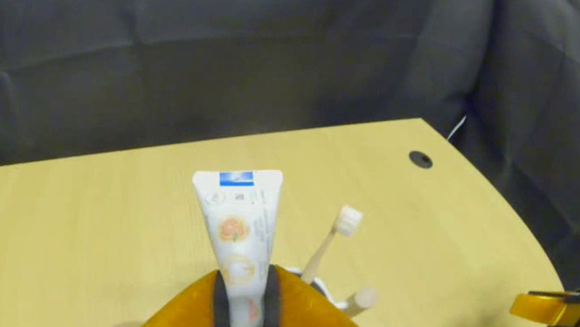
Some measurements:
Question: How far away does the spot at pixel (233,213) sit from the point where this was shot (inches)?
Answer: 5 in.

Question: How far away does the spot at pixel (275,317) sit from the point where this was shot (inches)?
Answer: 4 in.

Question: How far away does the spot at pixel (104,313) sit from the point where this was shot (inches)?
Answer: 9 in.

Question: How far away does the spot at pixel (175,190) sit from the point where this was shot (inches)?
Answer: 15 in.

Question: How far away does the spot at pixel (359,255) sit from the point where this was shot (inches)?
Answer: 14 in.

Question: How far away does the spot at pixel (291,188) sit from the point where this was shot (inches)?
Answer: 17 in.

